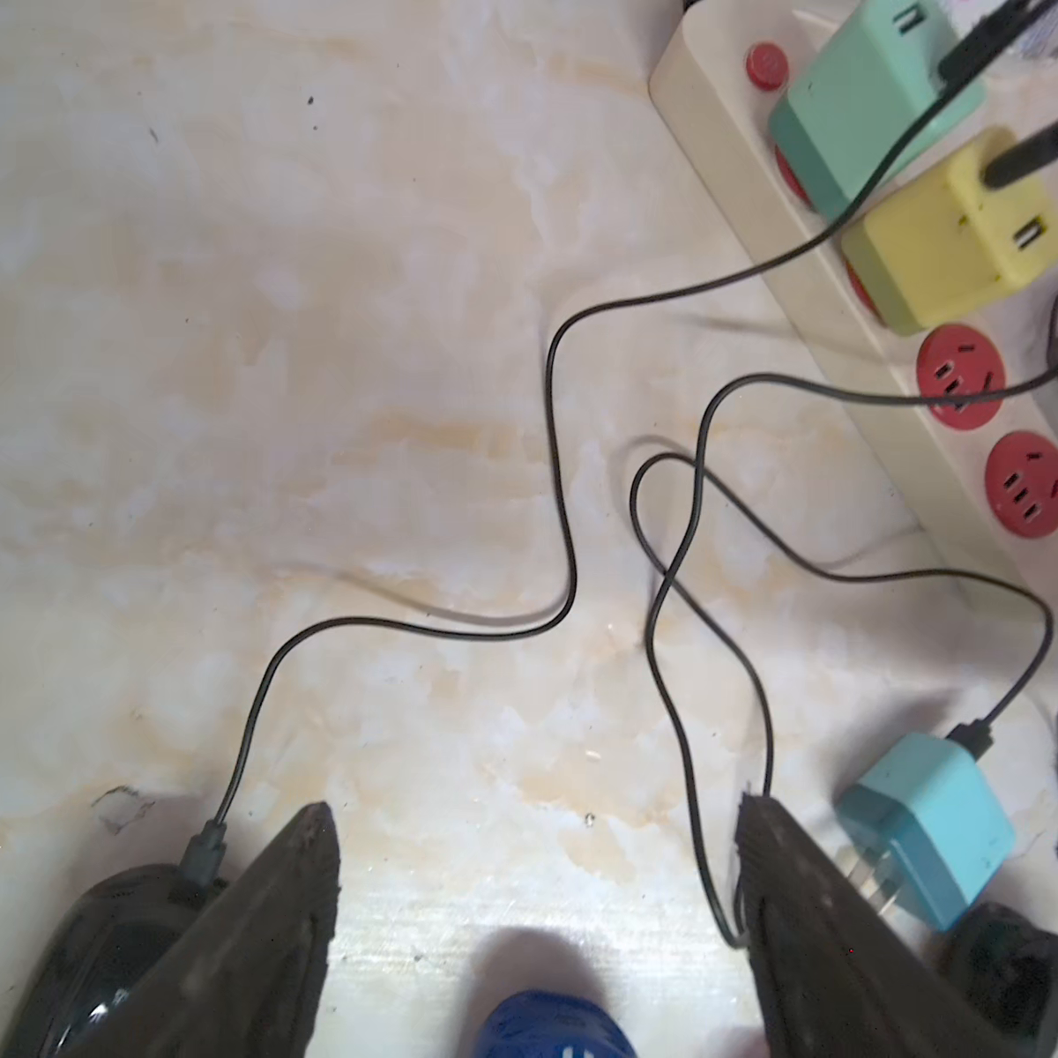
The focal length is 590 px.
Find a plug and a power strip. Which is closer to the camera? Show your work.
Plug: pixel (868, 85), depth ≈ 16.6 cm
Power strip: pixel (991, 516), depth ≈ 21.4 cm
Compare the depths: 16.6 < 21.4
Closer: plug
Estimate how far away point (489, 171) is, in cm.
21.5
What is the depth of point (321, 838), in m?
0.089
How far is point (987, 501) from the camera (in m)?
0.214
